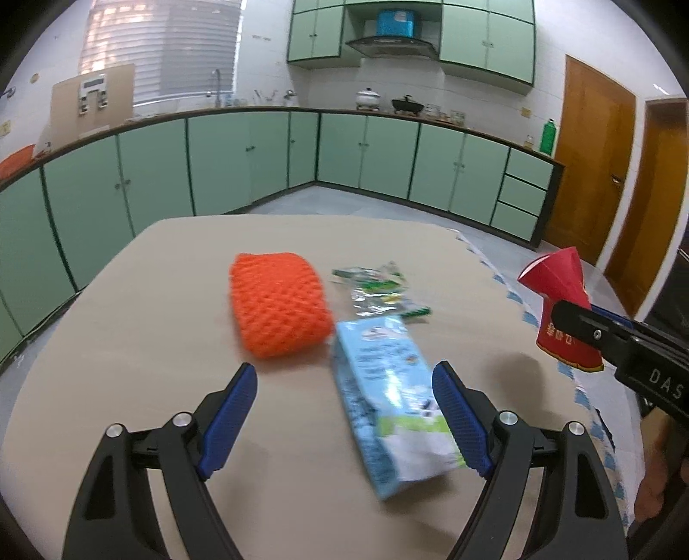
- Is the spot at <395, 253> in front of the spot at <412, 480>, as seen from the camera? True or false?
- false
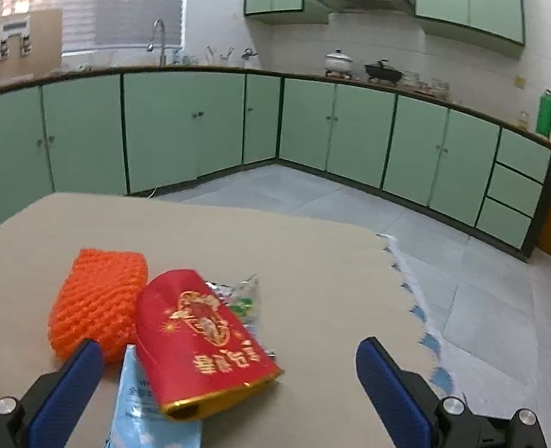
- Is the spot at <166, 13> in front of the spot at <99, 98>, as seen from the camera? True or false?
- false
